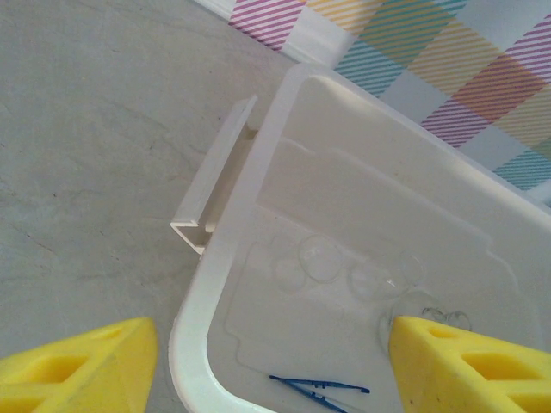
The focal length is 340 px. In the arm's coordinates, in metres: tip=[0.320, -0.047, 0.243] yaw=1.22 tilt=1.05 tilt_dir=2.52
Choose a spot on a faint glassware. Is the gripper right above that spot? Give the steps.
Faint glassware: at (318, 259)
Spot straight below the gripper: (215, 357)
Error right in the picture: about 0.159 m
Error up in the picture: about 0.126 m
Picture right, in the arm's axes = (cos(yaw), sin(yaw)) = (cos(1.22), sin(1.22)) = (0.344, 0.939)
Picture up, in the arm's axes = (-sin(yaw), cos(yaw)) = (-0.939, 0.344)
Move = error right * picture right + error up * picture up = 0.159 * (0.344, 0.939) + 0.126 * (-0.939, 0.344) = (-0.064, 0.193) m
New position = tip + move = (0.320, -0.047) + (-0.064, 0.193) = (0.256, 0.146) m
Length of the move = sqrt((-0.064)^2 + 0.193^2) = 0.203 m
Lined up (within 0.02 m)? 0.203 >= 0.02, so no
